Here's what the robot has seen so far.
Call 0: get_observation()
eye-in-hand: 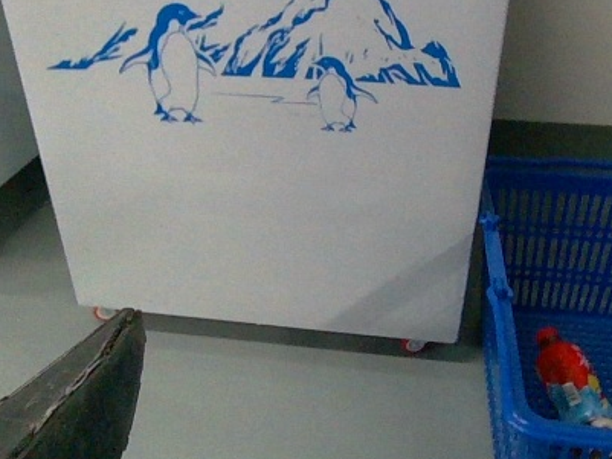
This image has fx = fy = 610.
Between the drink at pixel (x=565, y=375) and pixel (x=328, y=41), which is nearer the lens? pixel (x=328, y=41)
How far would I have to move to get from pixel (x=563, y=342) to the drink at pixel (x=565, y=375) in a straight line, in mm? 55 mm
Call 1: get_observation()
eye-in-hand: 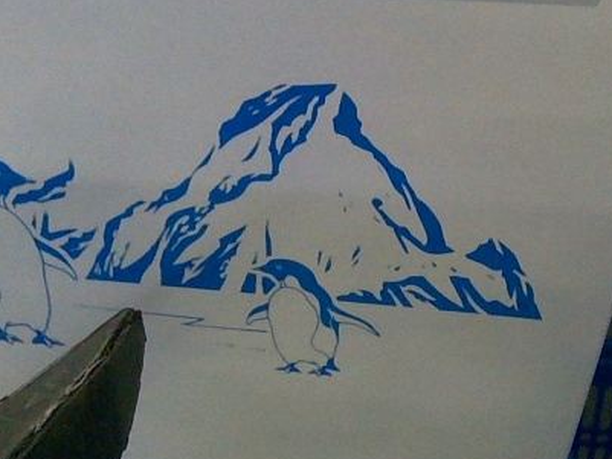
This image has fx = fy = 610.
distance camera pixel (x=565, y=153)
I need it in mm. 273 mm
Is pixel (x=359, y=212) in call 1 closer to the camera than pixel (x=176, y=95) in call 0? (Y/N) Y
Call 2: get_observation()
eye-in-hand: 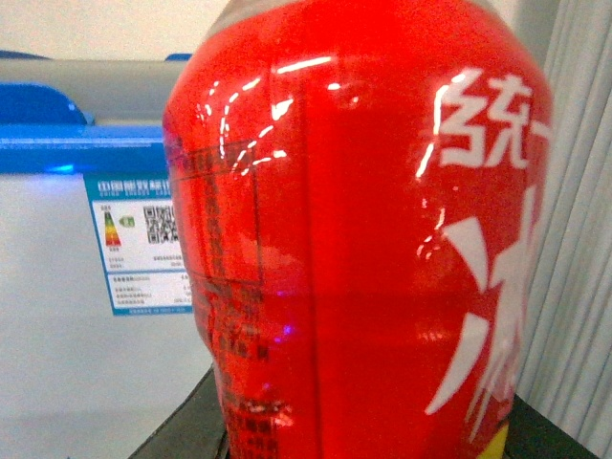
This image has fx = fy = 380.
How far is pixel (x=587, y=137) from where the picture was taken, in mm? 517 mm
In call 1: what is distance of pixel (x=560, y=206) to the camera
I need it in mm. 288 mm
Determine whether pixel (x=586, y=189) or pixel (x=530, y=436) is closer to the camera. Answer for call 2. pixel (x=530, y=436)
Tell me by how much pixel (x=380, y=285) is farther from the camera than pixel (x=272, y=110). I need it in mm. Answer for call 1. 46 mm
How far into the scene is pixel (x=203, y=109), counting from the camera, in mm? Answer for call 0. 651 mm
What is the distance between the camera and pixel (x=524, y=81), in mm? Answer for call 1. 258 mm
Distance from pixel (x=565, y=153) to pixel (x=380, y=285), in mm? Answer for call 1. 117 mm
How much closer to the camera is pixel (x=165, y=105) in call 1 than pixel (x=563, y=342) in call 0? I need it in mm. 495 mm
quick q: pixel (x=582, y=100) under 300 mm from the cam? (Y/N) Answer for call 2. N
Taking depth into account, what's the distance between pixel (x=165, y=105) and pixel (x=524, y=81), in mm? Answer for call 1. 165 mm
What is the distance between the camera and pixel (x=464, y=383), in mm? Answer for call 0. 812 mm
